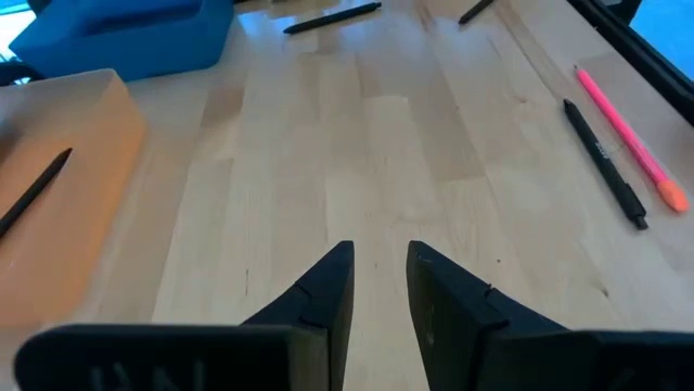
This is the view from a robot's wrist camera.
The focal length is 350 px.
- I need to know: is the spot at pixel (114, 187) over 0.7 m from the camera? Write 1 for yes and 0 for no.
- 0
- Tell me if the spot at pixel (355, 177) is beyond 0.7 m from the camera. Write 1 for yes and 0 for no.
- 0
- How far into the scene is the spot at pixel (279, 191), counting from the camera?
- 0.328 m
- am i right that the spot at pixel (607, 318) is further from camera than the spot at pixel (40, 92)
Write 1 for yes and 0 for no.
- 0
